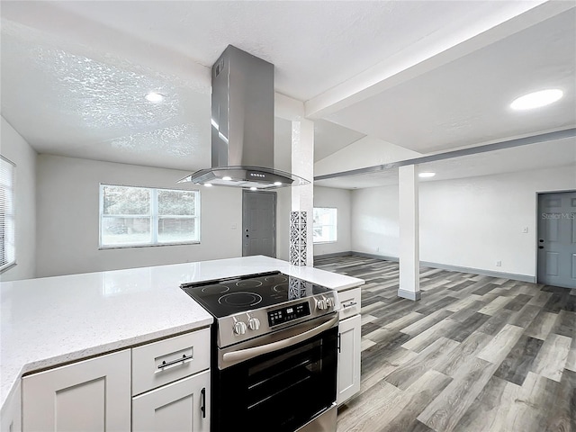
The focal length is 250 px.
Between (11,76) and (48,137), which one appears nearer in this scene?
(11,76)

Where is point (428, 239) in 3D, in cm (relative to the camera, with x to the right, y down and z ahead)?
(375, 63, 671)

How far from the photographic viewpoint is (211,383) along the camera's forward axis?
118 centimetres

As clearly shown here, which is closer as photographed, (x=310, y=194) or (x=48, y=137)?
(x=310, y=194)

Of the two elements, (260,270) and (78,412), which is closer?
(78,412)

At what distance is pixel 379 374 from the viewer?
221cm

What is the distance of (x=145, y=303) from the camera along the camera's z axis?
1.33 metres

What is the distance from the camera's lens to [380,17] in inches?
53.7

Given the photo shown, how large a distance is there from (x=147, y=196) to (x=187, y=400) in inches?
192

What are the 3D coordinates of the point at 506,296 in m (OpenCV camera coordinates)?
(3.71, 1.37, 4.29)

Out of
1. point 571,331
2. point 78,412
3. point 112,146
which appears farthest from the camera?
point 112,146

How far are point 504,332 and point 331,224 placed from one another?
5394mm

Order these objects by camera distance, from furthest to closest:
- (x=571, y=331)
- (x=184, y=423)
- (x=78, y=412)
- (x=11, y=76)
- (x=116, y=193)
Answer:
(x=116, y=193), (x=571, y=331), (x=11, y=76), (x=184, y=423), (x=78, y=412)

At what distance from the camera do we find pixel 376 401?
1.89 metres

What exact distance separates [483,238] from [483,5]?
5860mm

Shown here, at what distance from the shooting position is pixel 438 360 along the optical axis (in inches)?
95.8

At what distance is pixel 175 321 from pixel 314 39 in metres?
1.73

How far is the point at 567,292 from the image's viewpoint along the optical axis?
4.52 m

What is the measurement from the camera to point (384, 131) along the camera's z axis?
3104 millimetres

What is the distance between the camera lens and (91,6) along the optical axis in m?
1.29

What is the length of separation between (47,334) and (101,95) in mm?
2268

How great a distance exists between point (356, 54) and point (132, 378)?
7.04 ft

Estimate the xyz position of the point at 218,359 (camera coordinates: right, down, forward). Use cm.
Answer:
(-32, 66, 115)
